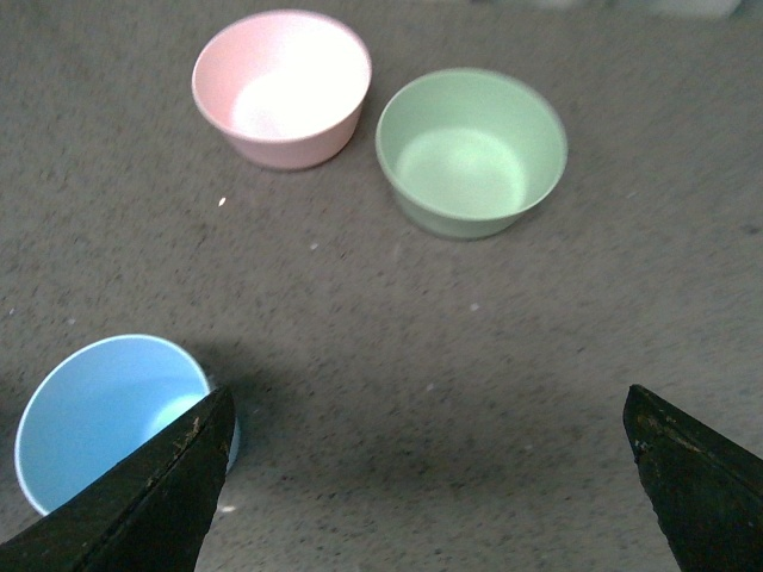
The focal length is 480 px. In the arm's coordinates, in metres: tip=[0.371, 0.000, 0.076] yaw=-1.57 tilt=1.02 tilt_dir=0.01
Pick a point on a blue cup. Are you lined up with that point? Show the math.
Blue cup: pixel (125, 386)
Spot straight below the gripper: (398, 488)
Error right in the picture: about -0.136 m
Error up in the picture: about 0.040 m
Picture right, in the arm's axes = (cos(yaw), sin(yaw)) = (cos(-1.57), sin(-1.57)) = (0.001, -1.000)
Picture up, in the arm's axes = (-sin(yaw), cos(yaw)) = (1.000, 0.001)
Move = error right * picture right + error up * picture up = -0.136 * (0.001, -1.000) + 0.040 * (1.000, 0.001) = (0.040, 0.136) m
Goal = tip + move = (0.371, 0.000) + (0.040, 0.136) = (0.411, 0.136) m
Distance to move = sqrt(0.040^2 + 0.136^2) = 0.142 m
Lined up (within 0.02 m)? 0.142 >= 0.02, so no
